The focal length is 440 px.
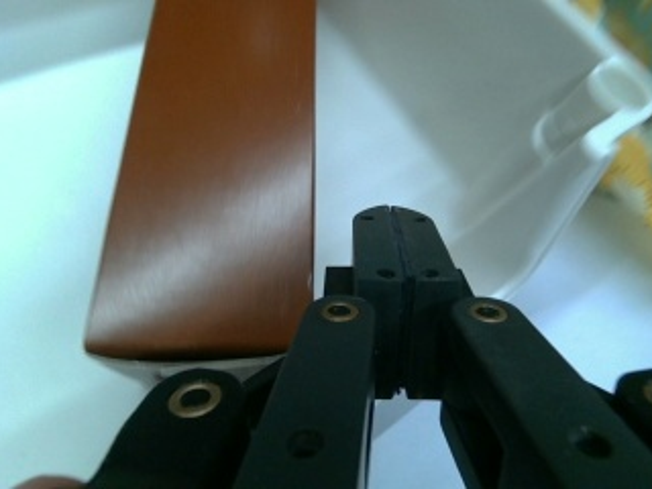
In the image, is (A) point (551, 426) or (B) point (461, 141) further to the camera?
(B) point (461, 141)

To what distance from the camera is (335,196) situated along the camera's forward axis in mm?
178

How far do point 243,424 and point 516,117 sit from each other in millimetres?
133

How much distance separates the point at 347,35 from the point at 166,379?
186mm

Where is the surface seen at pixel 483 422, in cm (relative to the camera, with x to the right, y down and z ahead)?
(2.5, 2.9, 6.9)

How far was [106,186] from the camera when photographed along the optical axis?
0.167 m

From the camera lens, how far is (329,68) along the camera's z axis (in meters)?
0.204

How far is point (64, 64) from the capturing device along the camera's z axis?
0.187 meters

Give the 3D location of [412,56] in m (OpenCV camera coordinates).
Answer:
(0.035, -0.076, 0.176)

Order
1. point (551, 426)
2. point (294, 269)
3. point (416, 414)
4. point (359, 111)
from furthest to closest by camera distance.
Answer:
point (359, 111) > point (416, 414) > point (294, 269) > point (551, 426)

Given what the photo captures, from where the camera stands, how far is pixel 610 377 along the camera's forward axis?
16.2cm

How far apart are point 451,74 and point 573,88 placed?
4.9 centimetres

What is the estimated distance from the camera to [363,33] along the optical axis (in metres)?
0.196

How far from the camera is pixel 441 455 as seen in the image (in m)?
0.144

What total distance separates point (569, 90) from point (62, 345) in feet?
0.571

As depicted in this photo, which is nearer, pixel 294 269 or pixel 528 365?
pixel 528 365

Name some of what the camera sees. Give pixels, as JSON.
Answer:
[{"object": "brown box", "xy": [210, 174]}]

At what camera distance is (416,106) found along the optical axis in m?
0.187
